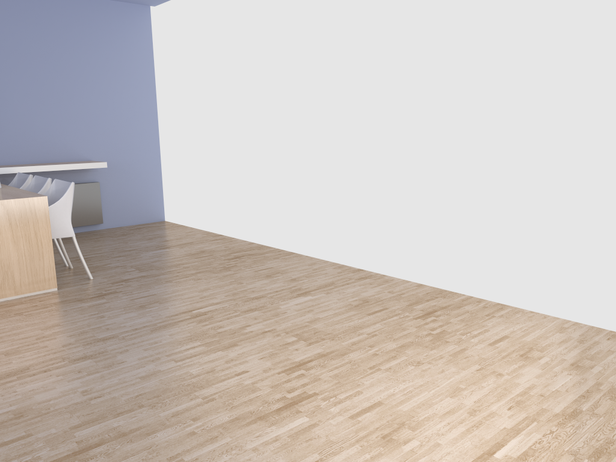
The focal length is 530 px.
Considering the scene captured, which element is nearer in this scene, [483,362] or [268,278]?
[483,362]

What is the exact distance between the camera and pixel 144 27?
659 cm

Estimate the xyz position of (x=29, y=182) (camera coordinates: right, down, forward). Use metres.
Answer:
(-2.64, -0.46, 5.05)

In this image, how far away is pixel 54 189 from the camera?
4480 millimetres

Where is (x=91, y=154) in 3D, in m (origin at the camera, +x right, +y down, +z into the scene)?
(-2.58, -0.91, 6.36)

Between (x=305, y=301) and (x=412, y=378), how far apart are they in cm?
128

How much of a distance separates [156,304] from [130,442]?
1.70m

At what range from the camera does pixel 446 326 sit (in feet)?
10.4

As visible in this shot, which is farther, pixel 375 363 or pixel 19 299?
pixel 19 299

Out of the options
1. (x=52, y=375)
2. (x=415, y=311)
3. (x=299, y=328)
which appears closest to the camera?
(x=52, y=375)

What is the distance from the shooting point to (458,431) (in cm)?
208

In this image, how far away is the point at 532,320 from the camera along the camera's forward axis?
10.6 ft

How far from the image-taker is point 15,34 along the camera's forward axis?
568 centimetres

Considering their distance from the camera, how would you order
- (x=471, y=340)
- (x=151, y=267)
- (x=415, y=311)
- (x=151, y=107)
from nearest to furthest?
(x=471, y=340), (x=415, y=311), (x=151, y=267), (x=151, y=107)

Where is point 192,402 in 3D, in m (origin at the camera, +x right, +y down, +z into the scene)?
(-0.50, 0.75, 2.34)

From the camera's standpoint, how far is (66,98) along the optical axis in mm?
6092

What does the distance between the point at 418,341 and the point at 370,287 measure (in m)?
1.06

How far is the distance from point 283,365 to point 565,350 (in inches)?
58.2

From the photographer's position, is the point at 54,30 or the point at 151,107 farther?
the point at 151,107

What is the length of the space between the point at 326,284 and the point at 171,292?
1.16m

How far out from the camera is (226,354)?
283 centimetres

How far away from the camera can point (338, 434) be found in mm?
2066

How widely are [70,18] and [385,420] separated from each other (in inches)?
229
